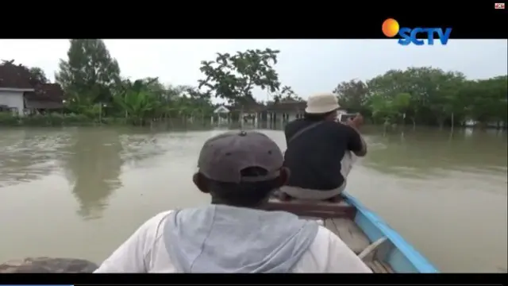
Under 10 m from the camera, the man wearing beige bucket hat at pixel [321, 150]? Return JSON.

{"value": true}

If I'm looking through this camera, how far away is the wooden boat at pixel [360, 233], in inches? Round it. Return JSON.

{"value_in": 185}

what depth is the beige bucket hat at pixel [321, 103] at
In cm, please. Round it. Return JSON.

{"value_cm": 474}

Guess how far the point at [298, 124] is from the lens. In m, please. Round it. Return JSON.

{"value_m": 4.86}

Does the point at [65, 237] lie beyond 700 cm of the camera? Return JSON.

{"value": false}

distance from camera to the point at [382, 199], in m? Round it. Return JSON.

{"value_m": 5.96}

